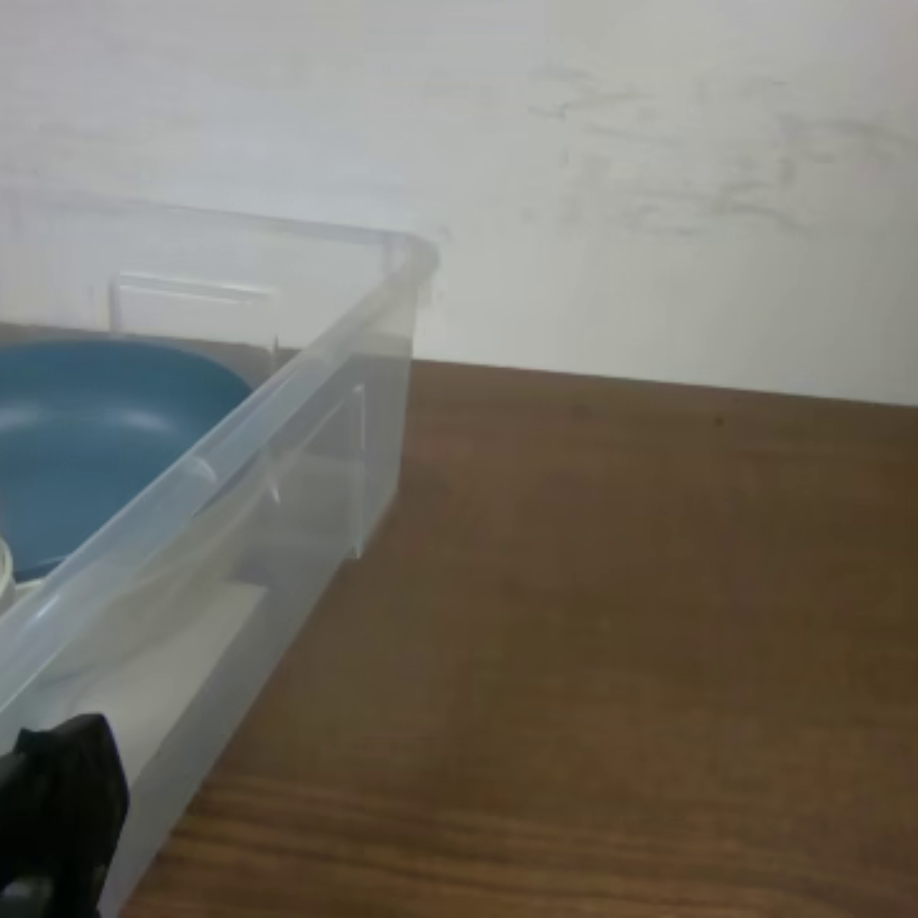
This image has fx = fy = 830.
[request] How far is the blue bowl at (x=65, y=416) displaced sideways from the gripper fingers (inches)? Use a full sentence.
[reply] The lateral move that lines the hand up with the blue bowl at (x=65, y=416) is 9.3 in to the left.
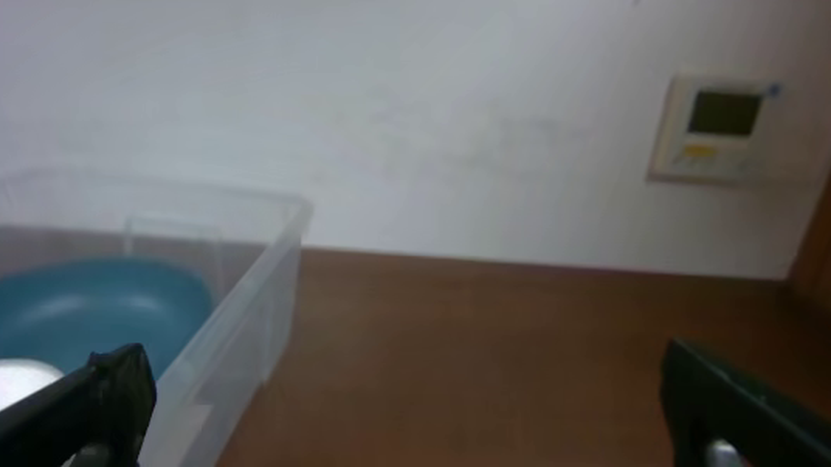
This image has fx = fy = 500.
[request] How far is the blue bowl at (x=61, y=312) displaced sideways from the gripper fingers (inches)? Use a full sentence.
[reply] The lateral move that lines the hand up with the blue bowl at (x=61, y=312) is 11.3 in to the left.
